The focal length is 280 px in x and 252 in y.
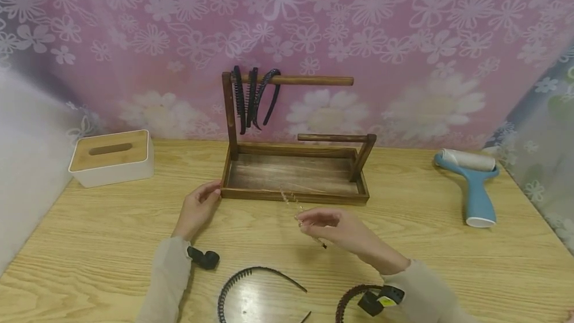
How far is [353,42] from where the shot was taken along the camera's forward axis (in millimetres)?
497

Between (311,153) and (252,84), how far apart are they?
0.260m

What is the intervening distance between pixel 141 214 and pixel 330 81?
46.4 centimetres

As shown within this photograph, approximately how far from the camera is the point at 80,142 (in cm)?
58.9

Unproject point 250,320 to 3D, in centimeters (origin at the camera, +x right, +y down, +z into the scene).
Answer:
(-5.5, 26.8, 42.6)

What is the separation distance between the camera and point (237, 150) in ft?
2.126

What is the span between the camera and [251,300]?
44.3 centimetres

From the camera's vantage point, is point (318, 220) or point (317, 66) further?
point (317, 66)

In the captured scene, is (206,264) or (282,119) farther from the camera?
(282,119)

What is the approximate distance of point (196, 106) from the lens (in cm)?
61.6

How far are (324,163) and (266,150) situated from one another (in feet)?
0.466

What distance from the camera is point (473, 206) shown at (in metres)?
0.575

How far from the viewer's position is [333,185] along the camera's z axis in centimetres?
62.2

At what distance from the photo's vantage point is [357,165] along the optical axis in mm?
596

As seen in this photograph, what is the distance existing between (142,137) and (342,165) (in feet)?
1.563

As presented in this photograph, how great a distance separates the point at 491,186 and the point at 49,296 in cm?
88.5

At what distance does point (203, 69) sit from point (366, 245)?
1.494ft

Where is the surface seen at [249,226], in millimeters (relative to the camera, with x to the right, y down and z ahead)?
(-73, 141, 540)

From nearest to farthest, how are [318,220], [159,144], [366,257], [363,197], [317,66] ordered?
[366,257] → [318,220] → [317,66] → [363,197] → [159,144]

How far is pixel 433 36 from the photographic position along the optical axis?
1.645 ft

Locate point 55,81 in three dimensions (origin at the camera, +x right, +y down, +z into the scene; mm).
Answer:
(-456, -176, 492)

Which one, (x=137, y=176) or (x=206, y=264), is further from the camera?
(x=137, y=176)

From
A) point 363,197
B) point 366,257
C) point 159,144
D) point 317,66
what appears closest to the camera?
point 366,257
